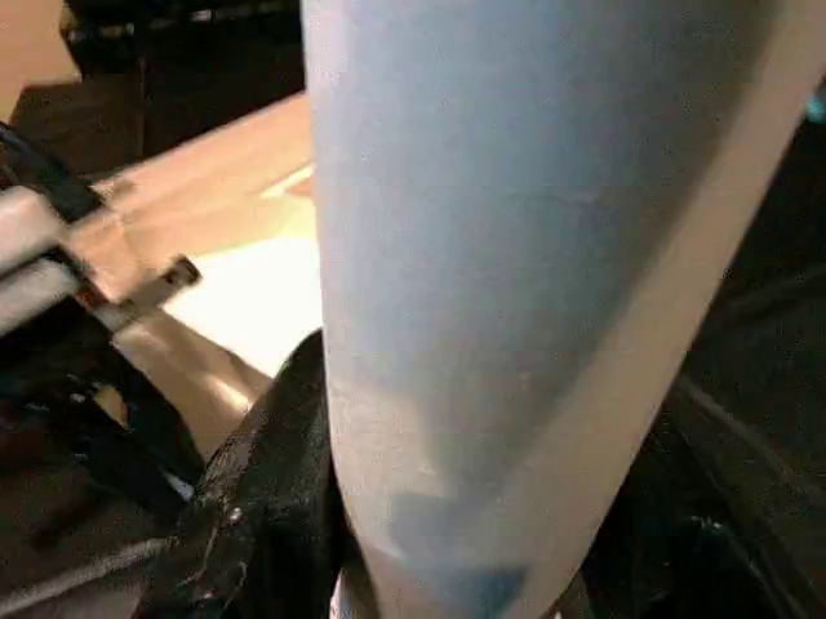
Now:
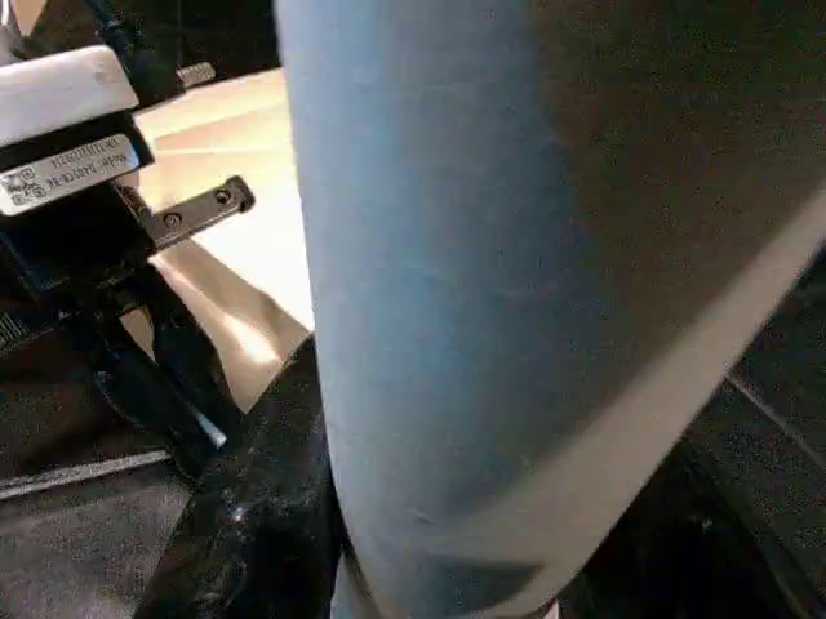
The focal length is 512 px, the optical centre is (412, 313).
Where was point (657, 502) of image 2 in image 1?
on the gripper
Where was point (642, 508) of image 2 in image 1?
on the gripper
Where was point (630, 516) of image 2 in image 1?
on the gripper
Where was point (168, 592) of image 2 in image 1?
on the gripper
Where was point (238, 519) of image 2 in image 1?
on the gripper
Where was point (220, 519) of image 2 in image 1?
on the gripper
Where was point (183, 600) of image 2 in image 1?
on the gripper
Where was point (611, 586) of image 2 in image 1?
on the gripper
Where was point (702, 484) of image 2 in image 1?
on the gripper
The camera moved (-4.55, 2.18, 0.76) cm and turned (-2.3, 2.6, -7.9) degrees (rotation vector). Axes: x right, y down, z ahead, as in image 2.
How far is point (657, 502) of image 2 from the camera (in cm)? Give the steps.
In image 1: it moves with the camera, so can't triangulate
Depth: about 6.7 cm
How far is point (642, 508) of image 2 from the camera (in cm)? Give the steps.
In image 1: it moves with the camera, so can't triangulate
Depth: about 6.8 cm
